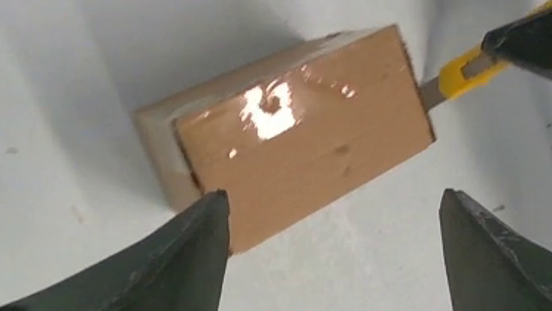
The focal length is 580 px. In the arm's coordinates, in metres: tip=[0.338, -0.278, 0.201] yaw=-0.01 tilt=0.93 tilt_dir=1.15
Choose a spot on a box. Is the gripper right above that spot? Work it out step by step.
Box: at (299, 126)
Spot straight below the gripper: (228, 155)
Offset right in the image ~ 0.031 m
Offset up in the image ~ 0.010 m
Image right, in the arm's axes = (cos(yaw), sin(yaw)) = (cos(-0.01), sin(-0.01)) = (1.000, -0.010)
Image up, in the arm's axes = (-sin(yaw), cos(yaw)) = (0.010, 1.000)
Move = offset right * image right + offset up * image up = 0.031 * (1.000, -0.010) + 0.010 * (0.010, 1.000) = (0.031, 0.010) m
New position = tip + move = (0.338, -0.278) + (0.031, 0.010) = (0.369, -0.268) m
Distance to move = sqrt(0.031**2 + 0.010**2) = 0.033 m
Lined up (within 0.02 m)? 0.033 >= 0.02, so no
